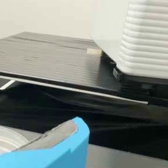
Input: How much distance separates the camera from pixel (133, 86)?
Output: 44.2 cm.
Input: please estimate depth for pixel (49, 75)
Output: 44.6 cm.
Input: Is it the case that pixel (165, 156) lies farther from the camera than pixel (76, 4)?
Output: No.
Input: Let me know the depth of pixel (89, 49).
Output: 73.5 cm.
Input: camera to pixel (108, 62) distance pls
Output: 61.8 cm.
